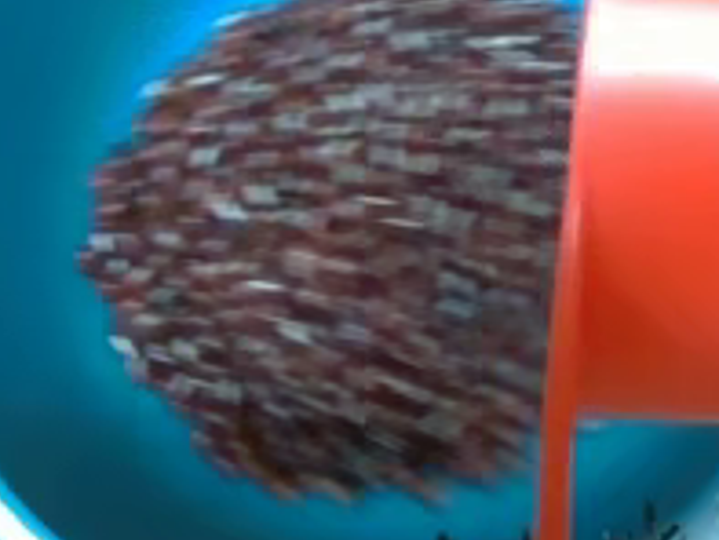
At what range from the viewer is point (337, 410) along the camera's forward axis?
0.819 feet

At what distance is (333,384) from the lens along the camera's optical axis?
24.9 centimetres

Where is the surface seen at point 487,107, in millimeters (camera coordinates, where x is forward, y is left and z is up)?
(255, -28, 35)

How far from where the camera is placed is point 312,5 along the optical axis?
0.269 metres

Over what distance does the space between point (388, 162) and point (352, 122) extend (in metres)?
0.012

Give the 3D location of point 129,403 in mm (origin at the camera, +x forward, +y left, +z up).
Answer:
(252, 44, -26)

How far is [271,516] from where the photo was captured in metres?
0.250

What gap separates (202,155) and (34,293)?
44 mm

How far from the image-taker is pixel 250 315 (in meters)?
0.252

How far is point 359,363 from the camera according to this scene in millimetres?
248

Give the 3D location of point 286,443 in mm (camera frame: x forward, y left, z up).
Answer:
(253, 14, -35)

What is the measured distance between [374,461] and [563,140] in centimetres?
7.8

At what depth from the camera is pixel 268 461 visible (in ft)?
0.833

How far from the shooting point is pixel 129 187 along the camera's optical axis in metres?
0.262

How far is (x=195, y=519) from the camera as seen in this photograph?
0.240 metres

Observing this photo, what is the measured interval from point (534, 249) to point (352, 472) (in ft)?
0.194
